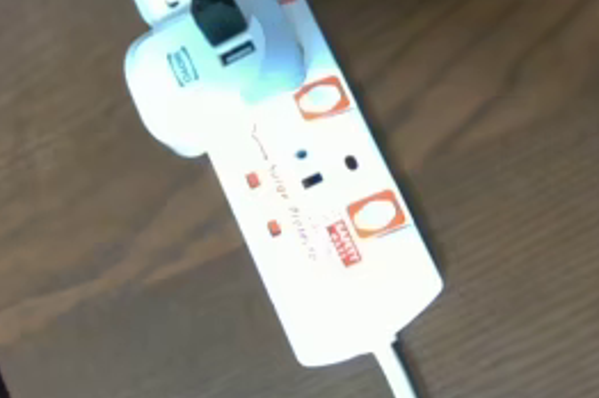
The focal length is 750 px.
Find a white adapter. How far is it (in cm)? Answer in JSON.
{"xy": [245, 101], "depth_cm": 28.5}
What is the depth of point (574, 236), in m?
0.30
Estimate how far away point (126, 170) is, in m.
0.35
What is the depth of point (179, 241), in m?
0.34
